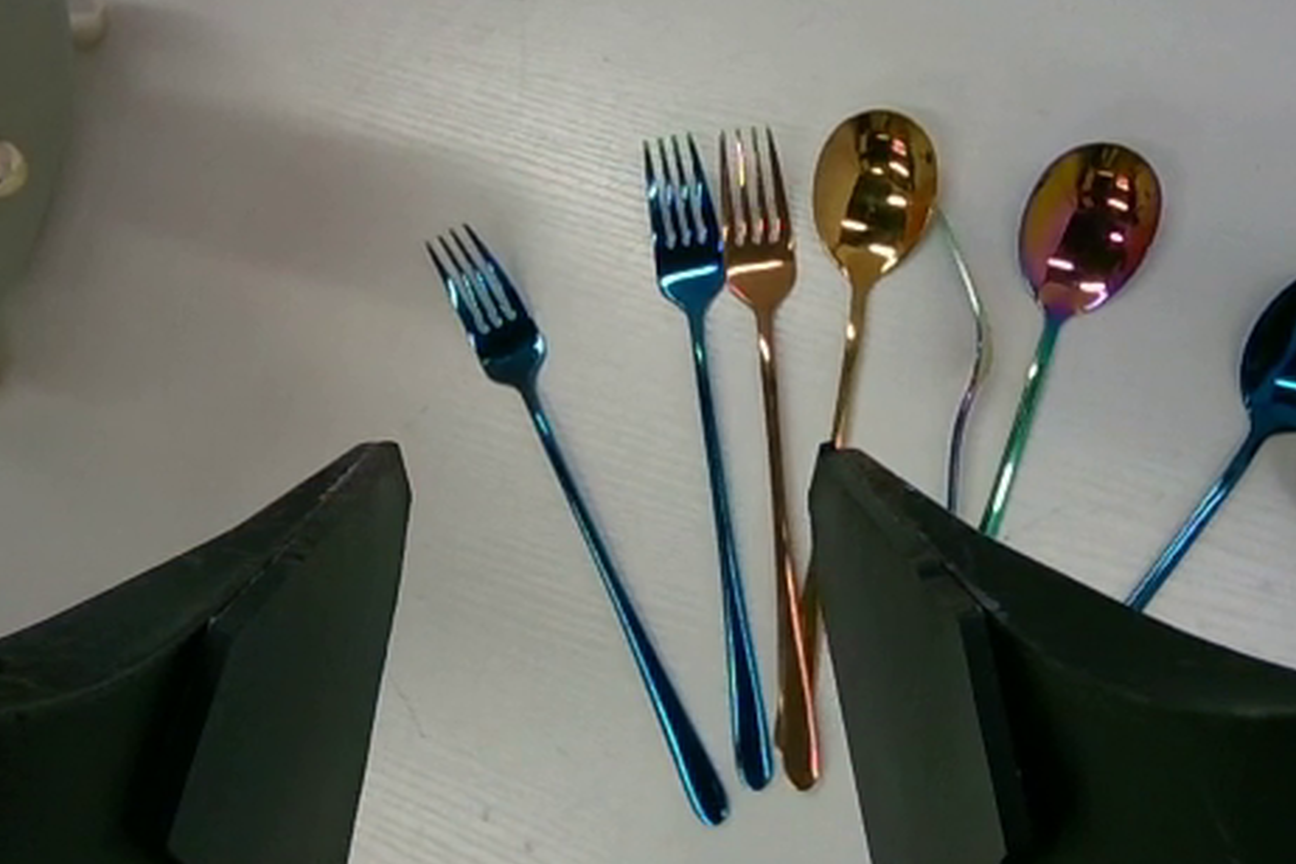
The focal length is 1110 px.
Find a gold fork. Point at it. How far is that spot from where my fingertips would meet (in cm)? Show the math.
Where the fingertips would meet: pixel (602, 470), depth ≈ 14.9 cm
Gold fork: pixel (758, 223), depth ≈ 38.1 cm
Forward = object depth − fingertip depth = 38.1 − 14.9 = 23.2 cm
Right of the fingertips ≈ 5.4 cm
Down from the fingertips ≈ -5.2 cm
Straight-line distance = √(forward² + right² + down²) = √(23.2² + 5.4² + (-5.2)²) = 24.4 cm
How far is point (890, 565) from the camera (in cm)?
10.4
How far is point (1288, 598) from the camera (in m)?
0.325
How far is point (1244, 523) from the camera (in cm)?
33.2
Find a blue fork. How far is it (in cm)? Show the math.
Position in the image: (683, 220)
Edge pixels: (674, 138), (755, 787)
Size in the image = √((755 − 674)² + (787 − 138)²) = 654 px
True size ≈ 21.8 cm
Distance from the camera = focal length × true size / size in the image = 1110 × 21.8 / 654 = 37.0 cm
